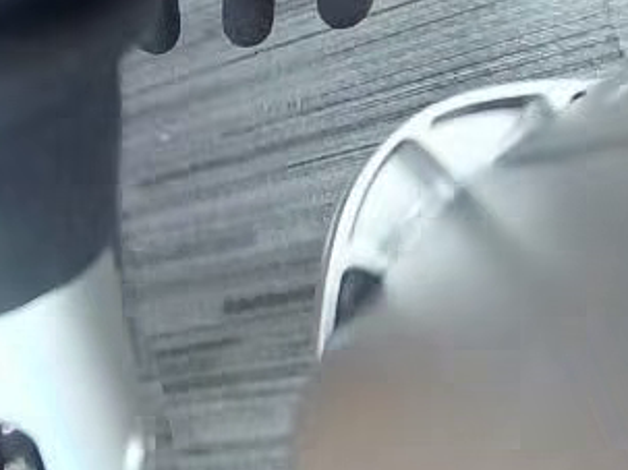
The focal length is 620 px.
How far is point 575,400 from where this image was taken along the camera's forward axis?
0.101 metres

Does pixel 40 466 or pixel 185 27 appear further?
pixel 185 27

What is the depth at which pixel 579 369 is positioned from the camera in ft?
0.339

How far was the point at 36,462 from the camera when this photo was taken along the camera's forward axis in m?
0.056

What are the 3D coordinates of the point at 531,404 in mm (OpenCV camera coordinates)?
(30, 24, 103)

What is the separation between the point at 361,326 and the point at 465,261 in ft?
0.074

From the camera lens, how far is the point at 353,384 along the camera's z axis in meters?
0.121

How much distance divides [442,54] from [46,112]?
1.885 feet

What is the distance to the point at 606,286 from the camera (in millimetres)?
110

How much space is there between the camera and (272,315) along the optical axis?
638mm

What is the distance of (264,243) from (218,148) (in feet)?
0.351

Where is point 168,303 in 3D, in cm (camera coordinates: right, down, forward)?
(-15.3, 7.4, 65.9)

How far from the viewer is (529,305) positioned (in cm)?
11.3

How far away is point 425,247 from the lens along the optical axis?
0.442ft

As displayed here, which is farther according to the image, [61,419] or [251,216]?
[251,216]

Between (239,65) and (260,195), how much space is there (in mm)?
133

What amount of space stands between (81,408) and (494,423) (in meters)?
0.067

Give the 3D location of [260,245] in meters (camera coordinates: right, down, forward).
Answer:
(-0.054, 0.010, 0.633)

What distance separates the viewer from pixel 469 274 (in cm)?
12.3
